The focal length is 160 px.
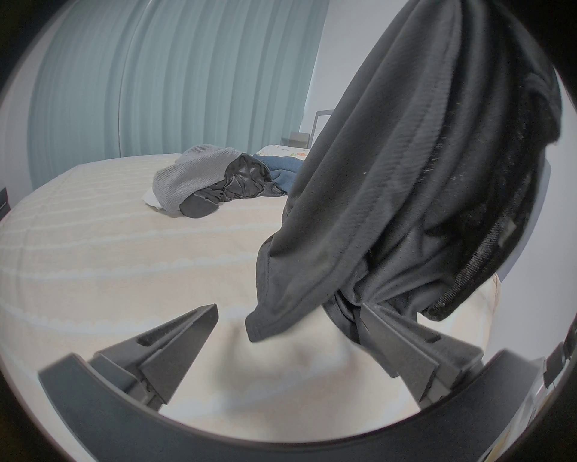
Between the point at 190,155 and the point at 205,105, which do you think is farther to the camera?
the point at 205,105

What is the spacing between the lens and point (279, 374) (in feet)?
0.322

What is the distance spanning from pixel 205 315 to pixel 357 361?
140 millimetres

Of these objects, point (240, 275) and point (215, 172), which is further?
point (215, 172)

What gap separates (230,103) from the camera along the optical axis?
41.64 inches

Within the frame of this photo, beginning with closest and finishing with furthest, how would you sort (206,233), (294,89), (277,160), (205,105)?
(206,233), (277,160), (205,105), (294,89)

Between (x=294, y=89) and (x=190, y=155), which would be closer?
(x=190, y=155)

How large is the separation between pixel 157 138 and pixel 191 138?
306 millimetres

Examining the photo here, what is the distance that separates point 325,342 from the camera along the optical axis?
0.128m

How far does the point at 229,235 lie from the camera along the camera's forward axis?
243 millimetres

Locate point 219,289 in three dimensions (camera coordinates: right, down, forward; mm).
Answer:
(-75, 65, 158)

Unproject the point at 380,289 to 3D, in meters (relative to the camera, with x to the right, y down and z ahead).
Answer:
(0.078, 0.049, 0.113)

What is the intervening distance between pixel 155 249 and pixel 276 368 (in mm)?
211

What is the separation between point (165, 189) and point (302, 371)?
1.054 ft

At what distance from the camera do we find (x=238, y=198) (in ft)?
1.235

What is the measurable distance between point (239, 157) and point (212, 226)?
0.604ft

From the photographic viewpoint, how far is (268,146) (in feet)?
3.455

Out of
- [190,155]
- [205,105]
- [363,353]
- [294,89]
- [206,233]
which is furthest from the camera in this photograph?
[294,89]

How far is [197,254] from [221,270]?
45 millimetres

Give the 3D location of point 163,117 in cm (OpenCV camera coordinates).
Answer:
(-101.9, -92.9, 89.1)

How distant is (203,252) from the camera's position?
0.651 feet

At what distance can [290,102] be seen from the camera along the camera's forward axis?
127.0cm

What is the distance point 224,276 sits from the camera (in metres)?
0.174
